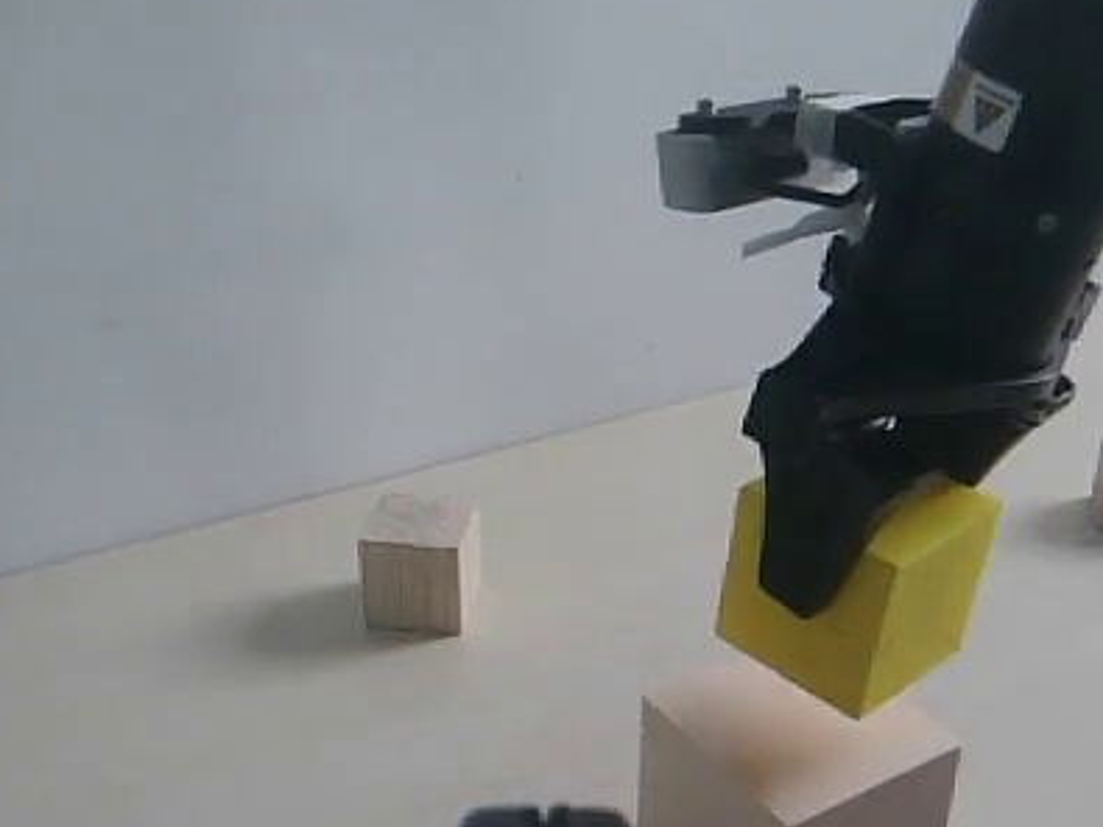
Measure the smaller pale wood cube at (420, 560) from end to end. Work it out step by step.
Physical size ≈ 6.6 cm
Edge pixels: (420, 498), (420, 632)
Apparent size = 632 − 498 = 134 px
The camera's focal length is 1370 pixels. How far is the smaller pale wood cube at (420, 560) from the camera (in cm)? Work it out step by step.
Depth = focal length × physical size / apparent size = 1370 × 6.6 / 134 = 67.5 cm
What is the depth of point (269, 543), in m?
0.75
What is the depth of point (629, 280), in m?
0.83
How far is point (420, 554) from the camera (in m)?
0.65
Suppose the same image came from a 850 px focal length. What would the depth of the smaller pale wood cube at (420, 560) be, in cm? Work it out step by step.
Depth = focal length × physical size / apparent size = 850 × 6.6 / 134 = 41.9 cm
